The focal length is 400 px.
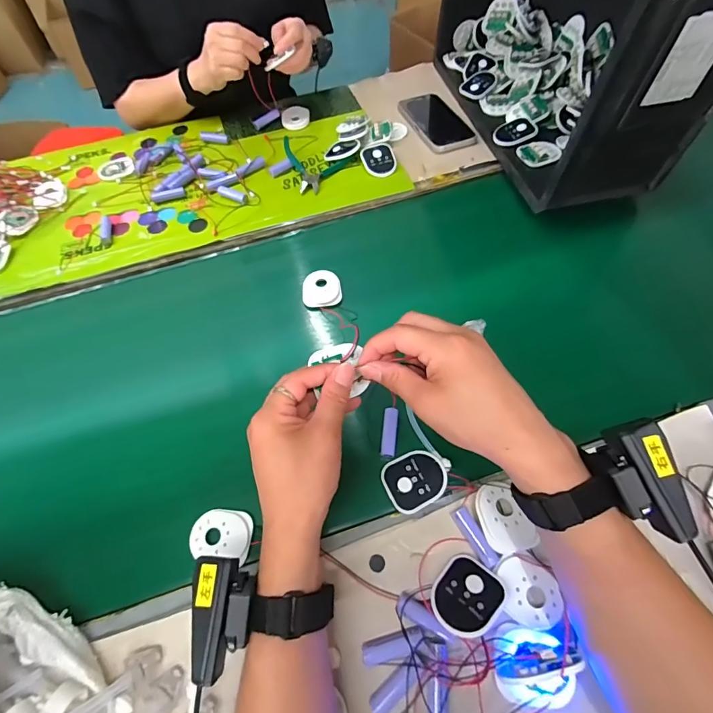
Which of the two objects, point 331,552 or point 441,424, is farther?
point 331,552

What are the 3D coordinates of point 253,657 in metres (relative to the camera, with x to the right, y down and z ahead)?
(-0.067, 0.194, 0.260)

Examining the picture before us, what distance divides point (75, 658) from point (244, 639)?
6.43 inches

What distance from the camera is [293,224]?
0.579m

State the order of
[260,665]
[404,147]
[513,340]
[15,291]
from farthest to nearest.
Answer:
[513,340], [404,147], [15,291], [260,665]

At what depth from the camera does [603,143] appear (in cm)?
46.5

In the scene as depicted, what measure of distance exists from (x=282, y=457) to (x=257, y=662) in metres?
0.127

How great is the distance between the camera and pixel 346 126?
67.2 cm

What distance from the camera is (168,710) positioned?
0.304m

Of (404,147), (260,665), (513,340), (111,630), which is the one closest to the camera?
(260,665)

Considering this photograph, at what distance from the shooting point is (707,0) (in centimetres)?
37.9

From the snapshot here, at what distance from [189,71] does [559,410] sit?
91.2cm

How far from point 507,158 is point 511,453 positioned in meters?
0.509

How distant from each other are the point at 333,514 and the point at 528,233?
621 millimetres

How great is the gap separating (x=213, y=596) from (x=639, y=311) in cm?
70.5

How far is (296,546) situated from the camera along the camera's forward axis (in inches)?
10.87

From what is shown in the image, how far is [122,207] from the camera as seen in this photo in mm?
599

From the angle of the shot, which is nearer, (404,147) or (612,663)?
(612,663)

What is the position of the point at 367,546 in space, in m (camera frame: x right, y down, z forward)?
(0.009, 0.168, 0.361)

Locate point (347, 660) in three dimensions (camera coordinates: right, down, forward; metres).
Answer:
(-0.008, 0.241, 0.323)

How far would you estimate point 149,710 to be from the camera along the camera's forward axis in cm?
30.3

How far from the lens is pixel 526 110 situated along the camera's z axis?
0.629m

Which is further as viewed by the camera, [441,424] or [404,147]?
[404,147]
